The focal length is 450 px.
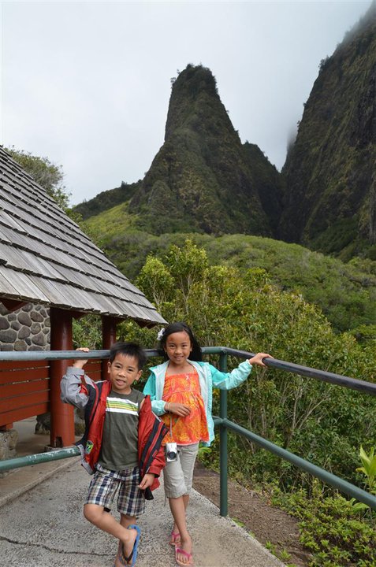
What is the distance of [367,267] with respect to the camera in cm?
3444

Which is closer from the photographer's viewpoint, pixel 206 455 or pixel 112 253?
pixel 206 455

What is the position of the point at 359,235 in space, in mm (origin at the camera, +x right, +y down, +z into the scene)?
(16037, -4545, 42312)

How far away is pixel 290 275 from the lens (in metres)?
29.1

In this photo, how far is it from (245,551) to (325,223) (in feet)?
179

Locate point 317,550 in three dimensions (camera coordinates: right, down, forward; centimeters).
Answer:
(91, 188, 318)

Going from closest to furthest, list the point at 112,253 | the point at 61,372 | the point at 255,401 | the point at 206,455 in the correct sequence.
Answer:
the point at 61,372, the point at 206,455, the point at 255,401, the point at 112,253

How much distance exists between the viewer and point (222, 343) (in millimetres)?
9094

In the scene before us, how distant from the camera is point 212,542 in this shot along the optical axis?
2316 mm

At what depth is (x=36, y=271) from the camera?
341 cm

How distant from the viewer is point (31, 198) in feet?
18.7

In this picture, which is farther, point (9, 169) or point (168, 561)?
point (9, 169)

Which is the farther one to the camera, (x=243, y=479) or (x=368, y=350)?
(x=368, y=350)

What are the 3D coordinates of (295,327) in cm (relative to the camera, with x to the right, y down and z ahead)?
(211, 85, 880)

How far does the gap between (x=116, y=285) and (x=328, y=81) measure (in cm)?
7415

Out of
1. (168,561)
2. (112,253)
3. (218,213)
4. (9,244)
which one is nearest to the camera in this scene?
(168,561)

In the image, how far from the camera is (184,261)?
42.8 feet

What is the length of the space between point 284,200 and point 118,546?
73523 millimetres

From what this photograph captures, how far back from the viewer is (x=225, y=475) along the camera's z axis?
2.65 meters

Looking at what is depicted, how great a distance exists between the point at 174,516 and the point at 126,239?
3502cm

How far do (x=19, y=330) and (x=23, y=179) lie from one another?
217 centimetres

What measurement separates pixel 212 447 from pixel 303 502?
229 cm

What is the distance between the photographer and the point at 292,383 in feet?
27.0
